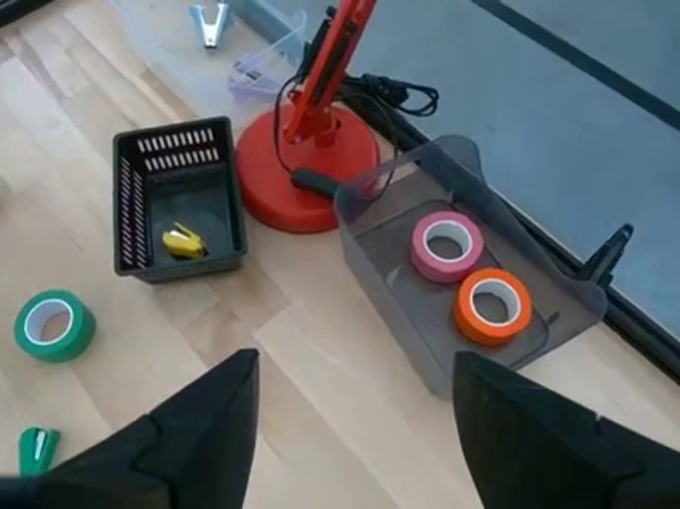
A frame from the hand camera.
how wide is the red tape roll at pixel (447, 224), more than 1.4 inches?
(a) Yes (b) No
a
